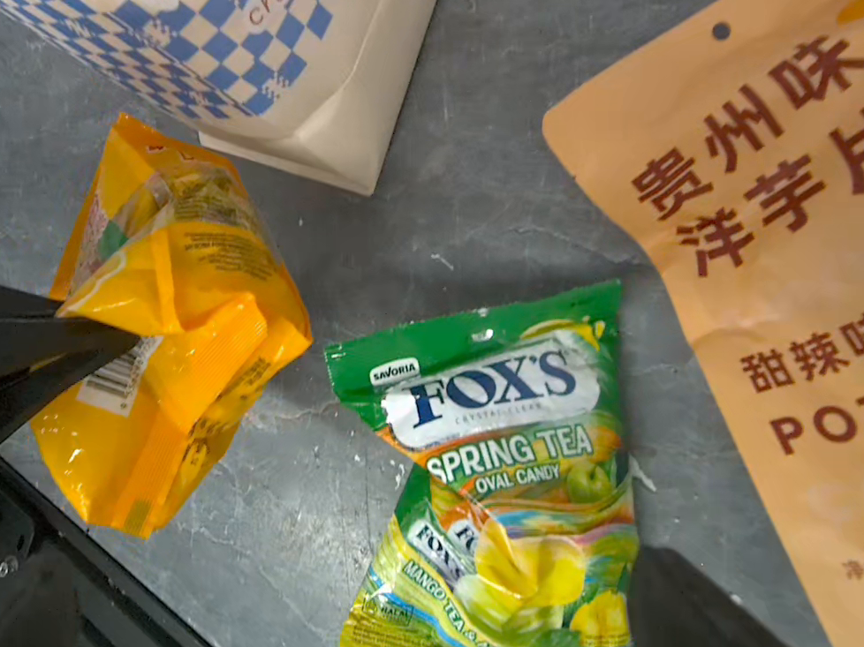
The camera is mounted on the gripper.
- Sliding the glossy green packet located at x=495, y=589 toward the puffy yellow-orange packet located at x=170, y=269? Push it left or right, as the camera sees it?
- Left
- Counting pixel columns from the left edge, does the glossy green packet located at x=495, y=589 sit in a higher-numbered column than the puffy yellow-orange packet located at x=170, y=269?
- Yes
